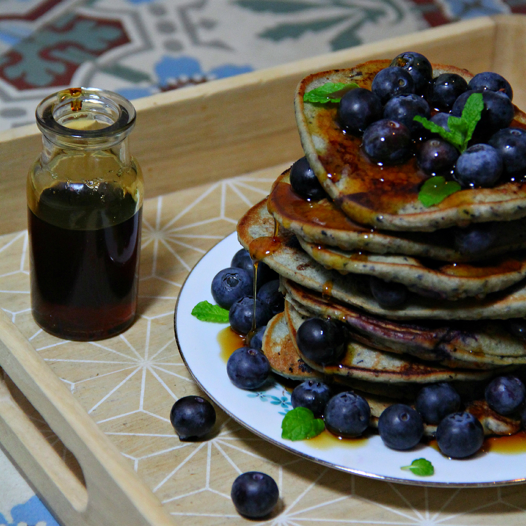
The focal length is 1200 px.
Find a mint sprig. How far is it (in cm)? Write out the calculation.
Pixel: (458, 123)
Opposite edges: (439, 134), (483, 108)
Size in the image = sqrt((483 - 439)^2 + (134 - 108)^2) = 51 px
Actual size: about 1.5 cm
Distance from the camera = focal length * actual size / size in the image = 1200 * 1.5 / 51 = 35.3 cm
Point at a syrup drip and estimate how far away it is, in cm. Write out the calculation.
Pixel: (257, 256)
Opposite edges: (246, 344), (274, 219)
Size in the image = sqrt((274 - 246)^2 + (344 - 219)^2) = 128 px
Actual size: about 4.2 cm
Distance from the camera = focal length * actual size / size in the image = 1200 * 4.2 / 128 = 39.4 cm
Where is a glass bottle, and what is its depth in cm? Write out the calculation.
Pixel: (83, 216)
Opposite edges: (83, 340), (86, 90)
Size in the image = sqrt((86 - 83)^2 + (340 - 90)^2) = 250 px
Actual size: about 8.5 cm
Distance from the camera = focal length * actual size / size in the image = 1200 * 8.5 / 250 = 40.8 cm
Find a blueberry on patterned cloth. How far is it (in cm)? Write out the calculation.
Pixel: (254, 494)
Opposite edges: (230, 494), (278, 494)
Size in the image = 278 - 230 = 48 px
Actual size: about 1.5 cm
Distance from the camera = focal length * actual size / size in the image = 1200 * 1.5 / 48 = 37.5 cm
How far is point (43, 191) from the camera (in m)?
0.398
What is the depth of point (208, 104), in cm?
49.4
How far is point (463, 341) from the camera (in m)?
0.361
